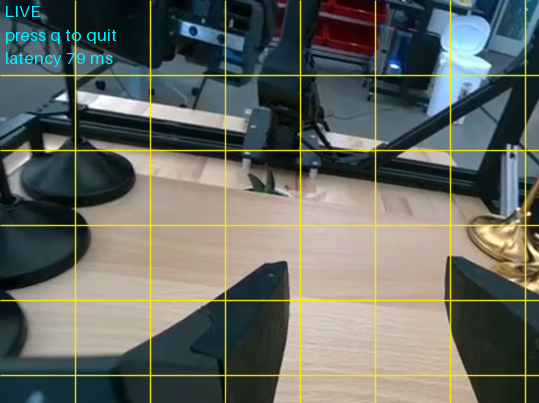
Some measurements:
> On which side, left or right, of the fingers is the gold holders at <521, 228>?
right
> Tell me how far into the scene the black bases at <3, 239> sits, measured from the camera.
about 20.2 cm
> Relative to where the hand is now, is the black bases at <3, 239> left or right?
left
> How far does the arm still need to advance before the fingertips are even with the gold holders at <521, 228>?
about 20.1 cm
